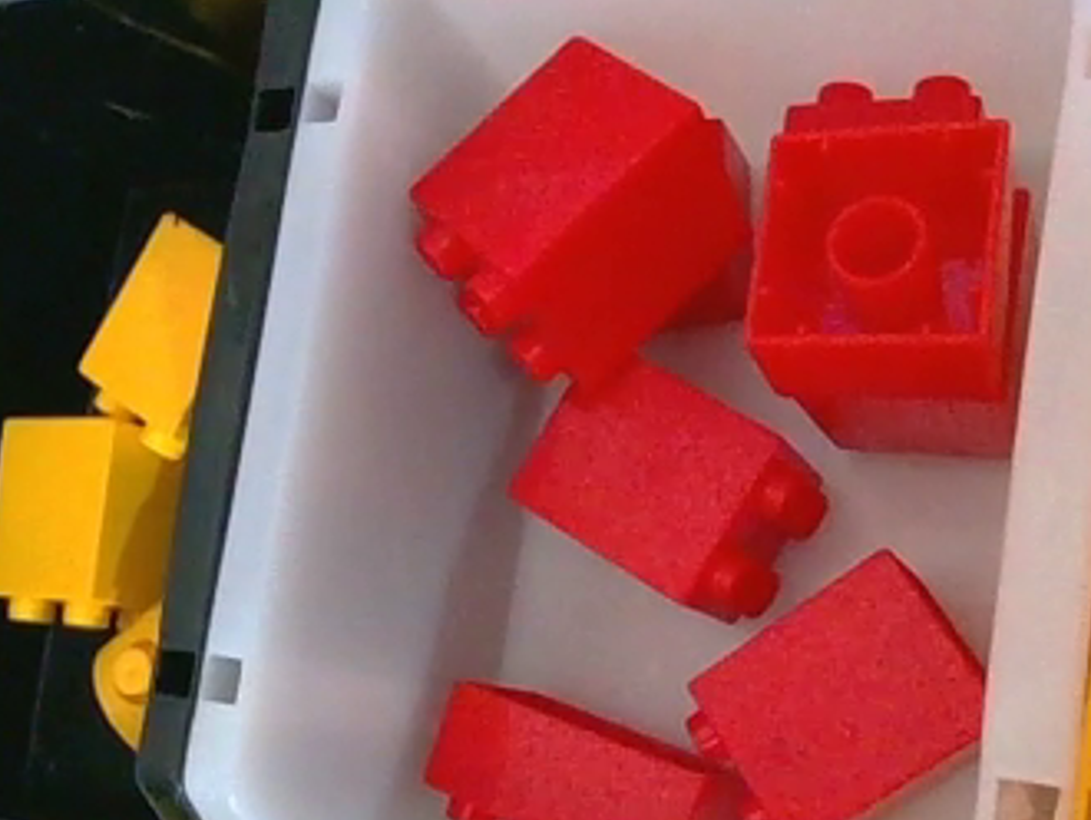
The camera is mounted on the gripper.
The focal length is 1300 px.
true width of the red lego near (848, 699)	1.5 in
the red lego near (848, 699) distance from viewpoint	7.7 in
